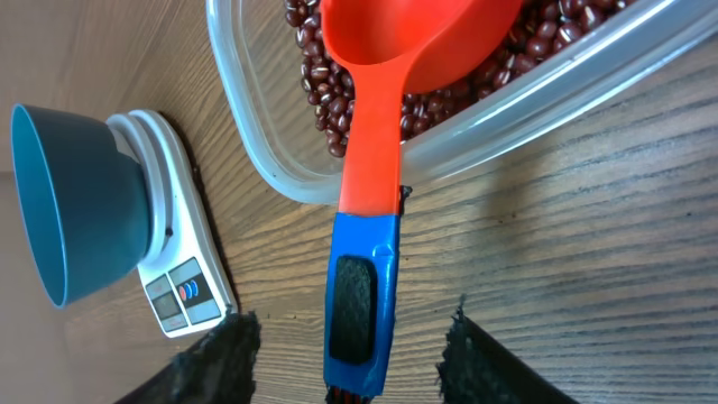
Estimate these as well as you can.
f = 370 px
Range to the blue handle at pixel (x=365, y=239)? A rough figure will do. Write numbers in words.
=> eight centimetres
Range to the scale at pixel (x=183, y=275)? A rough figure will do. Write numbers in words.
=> thirty-three centimetres
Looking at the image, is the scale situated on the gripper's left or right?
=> left
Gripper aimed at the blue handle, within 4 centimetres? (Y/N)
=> Y
